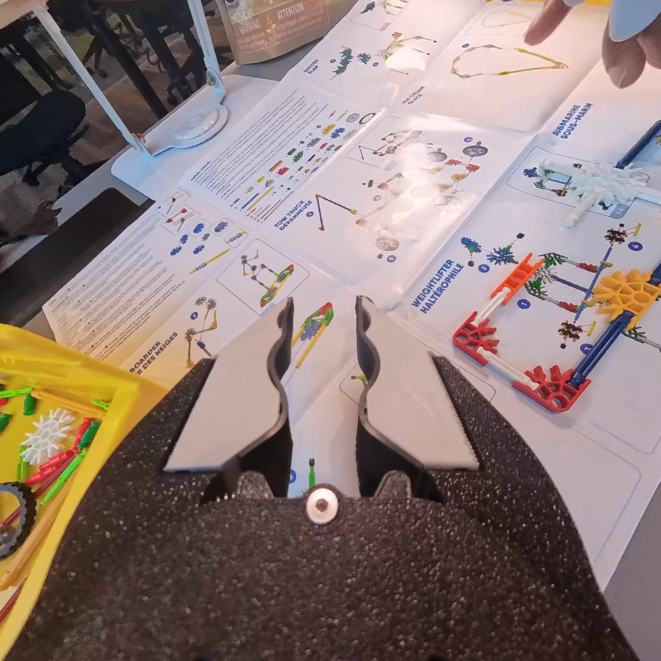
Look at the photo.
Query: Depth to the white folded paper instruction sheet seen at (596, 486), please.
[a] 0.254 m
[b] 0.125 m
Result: b
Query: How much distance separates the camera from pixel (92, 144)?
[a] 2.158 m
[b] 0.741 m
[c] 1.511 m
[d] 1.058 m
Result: a
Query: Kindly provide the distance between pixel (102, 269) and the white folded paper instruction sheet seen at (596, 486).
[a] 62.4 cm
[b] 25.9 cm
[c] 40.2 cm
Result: c
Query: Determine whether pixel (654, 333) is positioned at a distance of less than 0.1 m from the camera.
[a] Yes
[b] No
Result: b
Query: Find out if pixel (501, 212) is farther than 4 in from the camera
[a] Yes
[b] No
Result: a
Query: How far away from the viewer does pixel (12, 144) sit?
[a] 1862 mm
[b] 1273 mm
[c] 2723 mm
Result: b
